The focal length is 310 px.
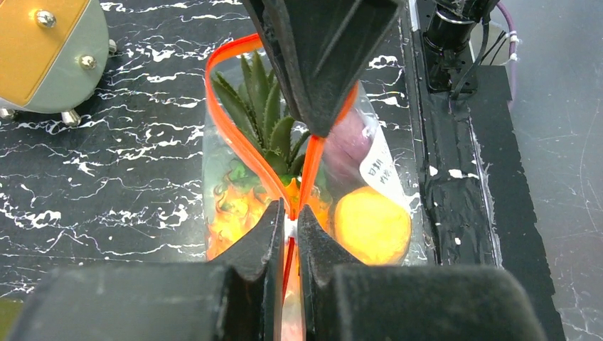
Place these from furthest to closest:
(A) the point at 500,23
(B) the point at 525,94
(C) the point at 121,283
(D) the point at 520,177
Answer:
(A) the point at 500,23 → (B) the point at 525,94 → (D) the point at 520,177 → (C) the point at 121,283

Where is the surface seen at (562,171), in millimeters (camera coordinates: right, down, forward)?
(341, -2, 389)

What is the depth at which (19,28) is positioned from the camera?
1.248 feet

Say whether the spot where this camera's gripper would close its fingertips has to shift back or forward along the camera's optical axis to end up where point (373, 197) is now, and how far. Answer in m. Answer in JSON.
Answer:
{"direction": "forward", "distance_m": 0.057}

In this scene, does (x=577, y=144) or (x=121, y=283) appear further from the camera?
(x=577, y=144)

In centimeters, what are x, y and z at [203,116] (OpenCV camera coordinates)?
(-14.5, -8.8, 47.9)

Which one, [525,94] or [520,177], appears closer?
[520,177]

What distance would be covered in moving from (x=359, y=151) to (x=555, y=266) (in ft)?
1.025

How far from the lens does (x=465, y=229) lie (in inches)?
14.76

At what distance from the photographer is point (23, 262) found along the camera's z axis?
1.357 feet

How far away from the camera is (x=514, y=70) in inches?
17.94

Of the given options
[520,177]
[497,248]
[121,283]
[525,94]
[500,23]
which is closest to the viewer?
[121,283]

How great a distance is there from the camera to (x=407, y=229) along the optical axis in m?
0.209

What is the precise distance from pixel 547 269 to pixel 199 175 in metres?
0.447

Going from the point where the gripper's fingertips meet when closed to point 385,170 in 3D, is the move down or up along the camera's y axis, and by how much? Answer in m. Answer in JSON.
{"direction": "up", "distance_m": 0.021}

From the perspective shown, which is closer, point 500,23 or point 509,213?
point 509,213

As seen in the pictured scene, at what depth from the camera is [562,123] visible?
1.362 ft

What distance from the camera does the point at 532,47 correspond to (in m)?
0.470

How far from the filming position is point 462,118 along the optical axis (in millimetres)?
433

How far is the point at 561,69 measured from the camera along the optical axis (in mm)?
450

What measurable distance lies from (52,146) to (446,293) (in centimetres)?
61.1

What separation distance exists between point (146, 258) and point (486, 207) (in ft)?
1.436

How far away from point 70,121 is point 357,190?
0.490 metres

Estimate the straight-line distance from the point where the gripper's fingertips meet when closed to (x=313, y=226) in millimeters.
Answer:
39

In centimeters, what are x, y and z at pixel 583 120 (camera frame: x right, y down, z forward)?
(39.2, -7.2, 41.4)

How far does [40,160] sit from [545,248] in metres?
0.715

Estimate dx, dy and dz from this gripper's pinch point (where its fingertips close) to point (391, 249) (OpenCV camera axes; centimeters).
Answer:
(6.5, 3.1, 5.2)
